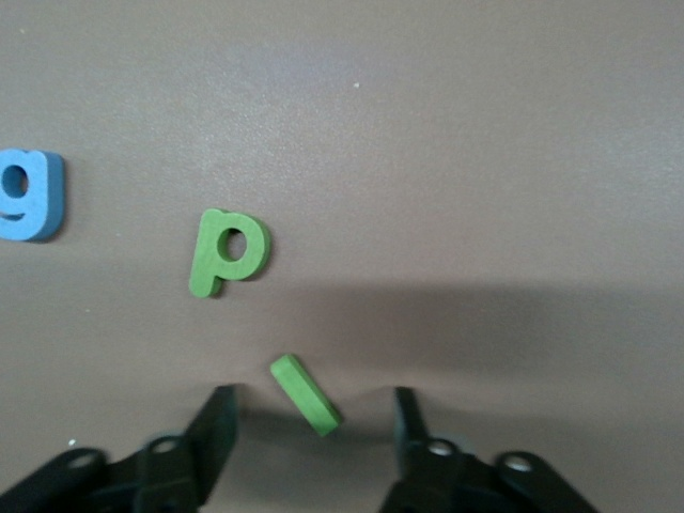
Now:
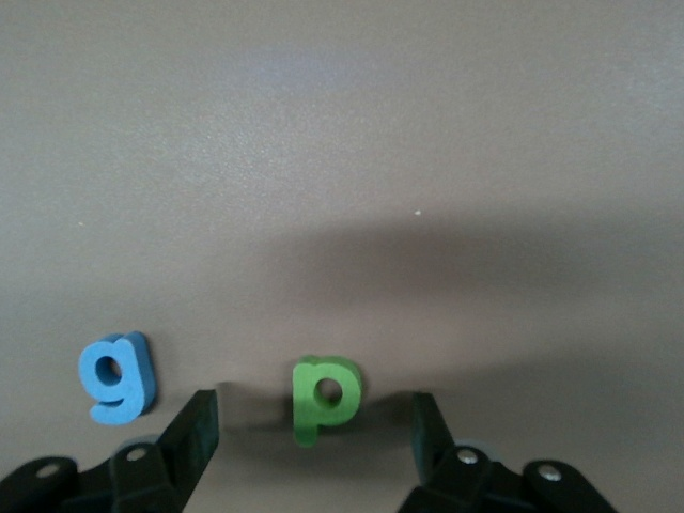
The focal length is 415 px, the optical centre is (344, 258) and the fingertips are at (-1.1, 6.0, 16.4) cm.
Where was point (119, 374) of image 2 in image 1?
[25, 189]
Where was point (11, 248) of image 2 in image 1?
out of view
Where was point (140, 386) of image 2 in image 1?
[45, 204]
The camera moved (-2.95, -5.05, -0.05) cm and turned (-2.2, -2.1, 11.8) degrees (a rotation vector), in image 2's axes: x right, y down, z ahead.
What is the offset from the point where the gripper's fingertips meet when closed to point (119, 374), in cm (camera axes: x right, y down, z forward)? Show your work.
In image 1: (25, 189)
Lens distortion: small
Corrected for the turn = (25, 189) rotated by (2.2, 2.1, -11.8) degrees = (39, 239)
Shift in y = 239 - 374 = -135 px
Pixels from centre = 239 - 258 = -19 px
Depth = (focal length · move down - pixels from centre · move ahead) / shift = (415 · (-5.05) - (-19) · (-0.05)) / (-135) = (-2095.75 - 0.95) / (-135) = -2096.7 / (-135) = 15.5 cm
Right of the camera = (x - centre x) · depth / focal length = (119 - 344) · 15.5 / 415 = -8.4 cm
Down from the camera = (y - centre y) · depth / focal length = (374 - 258) · 15.5 / 415 = 4.3 cm
From the fingertips = (right, down, depth) - fingertips = (-8.4, 4.3, 15.5) - (-1.1, 6.0, 16.4) = (-7.3, -1.7, -0.9) cm
Would closing now pinch that exact spot? no
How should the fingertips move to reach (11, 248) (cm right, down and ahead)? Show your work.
In image 1: out of view, so can't triangulate
Depth ≈ 15.8 cm
Right of the camera ≈ -12.9 cm
Down from the camera ≈ -0.4 cm
From the fingertips = (right, down, depth) - fingertips = (-12.9, -0.4, 15.8) - (-1.1, 6.0, 16.4) = (-11.8, -6.4, -0.6) cm
Would closing now pinch that exact spot? no
